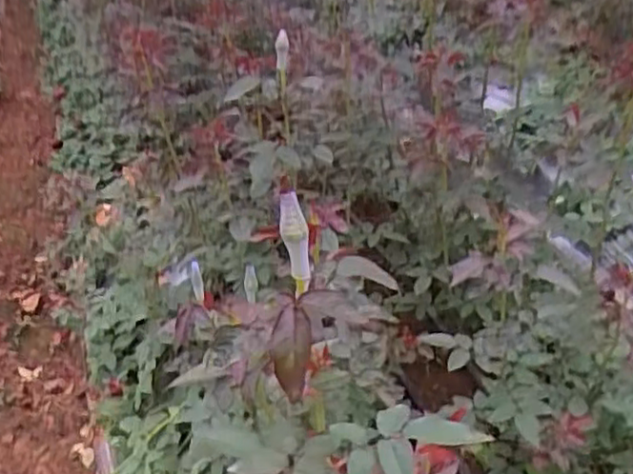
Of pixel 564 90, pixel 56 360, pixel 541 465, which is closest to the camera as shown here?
pixel 541 465

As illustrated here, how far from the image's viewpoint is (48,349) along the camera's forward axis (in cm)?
217.3

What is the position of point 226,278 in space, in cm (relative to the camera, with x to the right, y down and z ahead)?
(-16.9, 7.8, 128.8)

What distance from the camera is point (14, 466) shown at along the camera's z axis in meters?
1.763

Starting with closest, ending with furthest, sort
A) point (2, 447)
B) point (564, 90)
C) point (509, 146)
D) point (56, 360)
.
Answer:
point (509, 146)
point (2, 447)
point (56, 360)
point (564, 90)

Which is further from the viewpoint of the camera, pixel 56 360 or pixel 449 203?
pixel 56 360

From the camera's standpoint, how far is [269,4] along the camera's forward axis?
254.7 cm

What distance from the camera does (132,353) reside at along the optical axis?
1566 millimetres

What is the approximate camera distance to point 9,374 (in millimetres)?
2046

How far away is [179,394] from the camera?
141.0 centimetres

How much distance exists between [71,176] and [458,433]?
237.4cm

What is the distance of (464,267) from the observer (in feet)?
2.853

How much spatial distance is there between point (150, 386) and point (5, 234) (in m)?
1.401

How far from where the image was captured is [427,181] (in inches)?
48.55

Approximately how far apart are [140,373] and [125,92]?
1289mm

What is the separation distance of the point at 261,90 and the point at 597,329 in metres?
0.628

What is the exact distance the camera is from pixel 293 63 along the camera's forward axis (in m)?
1.519

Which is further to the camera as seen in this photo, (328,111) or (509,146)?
(509,146)

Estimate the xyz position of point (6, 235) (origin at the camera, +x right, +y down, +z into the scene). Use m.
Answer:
(-1.184, -0.006, 2.589)

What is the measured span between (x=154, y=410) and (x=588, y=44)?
74.32 inches

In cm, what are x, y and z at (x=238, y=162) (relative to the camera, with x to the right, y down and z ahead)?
(-12.6, -12.1, 111.1)

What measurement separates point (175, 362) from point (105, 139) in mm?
1274

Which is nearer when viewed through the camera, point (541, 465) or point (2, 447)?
point (541, 465)
